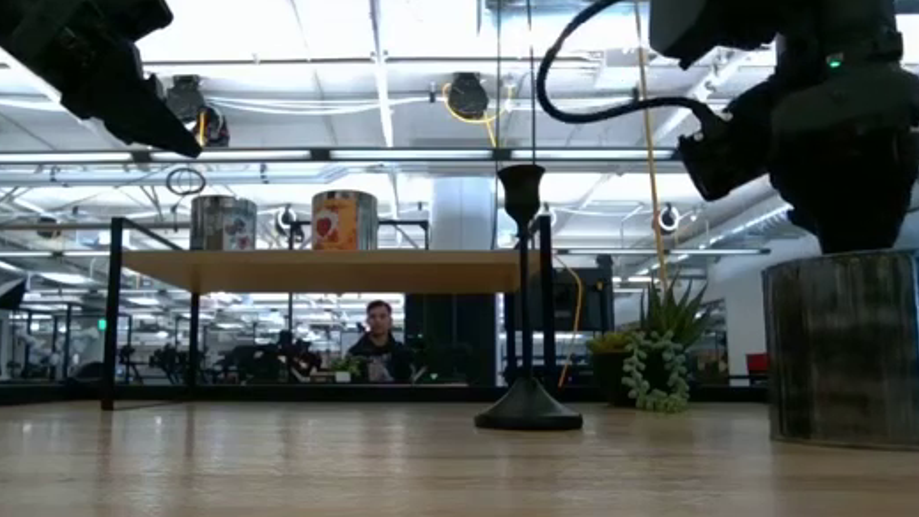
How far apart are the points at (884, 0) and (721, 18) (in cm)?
9.2
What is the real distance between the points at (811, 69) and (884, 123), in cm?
9.5
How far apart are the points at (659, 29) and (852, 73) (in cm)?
10.6
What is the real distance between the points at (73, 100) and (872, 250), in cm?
49.7
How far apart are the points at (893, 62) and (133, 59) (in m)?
0.47
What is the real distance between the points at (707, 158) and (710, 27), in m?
0.07
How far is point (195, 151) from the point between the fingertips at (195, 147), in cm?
1.2
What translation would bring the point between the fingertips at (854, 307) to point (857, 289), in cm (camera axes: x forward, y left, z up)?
-1.2, 0.7, 1.0
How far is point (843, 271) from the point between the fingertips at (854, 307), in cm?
2.6
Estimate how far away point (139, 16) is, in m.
0.44
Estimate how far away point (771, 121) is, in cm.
28.2
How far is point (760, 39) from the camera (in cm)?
33.5
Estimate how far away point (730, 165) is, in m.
0.36
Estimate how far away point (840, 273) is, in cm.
32.1
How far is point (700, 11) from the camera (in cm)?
31.7
